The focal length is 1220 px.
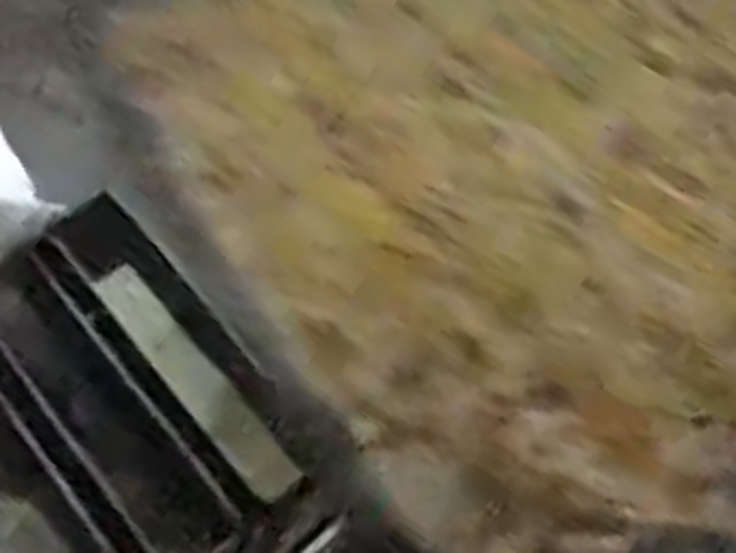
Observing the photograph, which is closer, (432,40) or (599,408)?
(599,408)

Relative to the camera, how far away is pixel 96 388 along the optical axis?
1.090 m

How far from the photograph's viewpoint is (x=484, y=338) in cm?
48.1

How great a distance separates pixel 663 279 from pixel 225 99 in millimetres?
226

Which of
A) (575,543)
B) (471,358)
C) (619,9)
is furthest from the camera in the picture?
(619,9)

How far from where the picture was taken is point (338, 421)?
45.1 cm

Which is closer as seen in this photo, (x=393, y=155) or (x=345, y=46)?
(x=393, y=155)

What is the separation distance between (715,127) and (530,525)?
0.732ft

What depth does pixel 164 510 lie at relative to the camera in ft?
3.385

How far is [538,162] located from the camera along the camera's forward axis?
54.8 centimetres

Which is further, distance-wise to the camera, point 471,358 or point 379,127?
point 379,127

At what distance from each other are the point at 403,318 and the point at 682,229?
12.4 cm

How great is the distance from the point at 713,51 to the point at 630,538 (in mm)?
265

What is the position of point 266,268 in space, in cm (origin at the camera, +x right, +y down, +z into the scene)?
(-4.2, -0.3, 50.4)

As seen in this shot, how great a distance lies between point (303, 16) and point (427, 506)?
0.306 meters

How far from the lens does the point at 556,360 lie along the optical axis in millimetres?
470

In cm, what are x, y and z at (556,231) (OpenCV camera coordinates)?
(7.9, -1.9, 51.6)

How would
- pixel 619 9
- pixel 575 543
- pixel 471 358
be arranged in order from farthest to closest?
pixel 619 9, pixel 471 358, pixel 575 543

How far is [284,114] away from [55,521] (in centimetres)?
62.2

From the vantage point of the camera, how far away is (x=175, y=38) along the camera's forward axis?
622 millimetres

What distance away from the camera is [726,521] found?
40.8 centimetres

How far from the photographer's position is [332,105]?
0.586 meters

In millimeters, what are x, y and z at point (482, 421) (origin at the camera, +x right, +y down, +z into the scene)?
(42, 52, 452)
